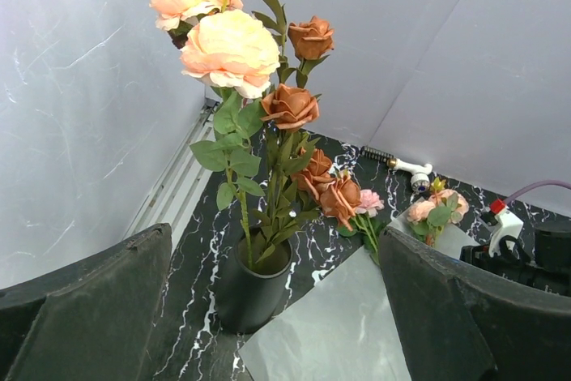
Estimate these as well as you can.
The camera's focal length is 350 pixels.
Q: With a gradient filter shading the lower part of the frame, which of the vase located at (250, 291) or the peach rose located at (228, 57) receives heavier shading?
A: the vase
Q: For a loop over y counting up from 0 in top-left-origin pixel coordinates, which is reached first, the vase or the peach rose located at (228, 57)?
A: the peach rose
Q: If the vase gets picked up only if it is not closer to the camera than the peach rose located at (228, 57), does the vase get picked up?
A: yes
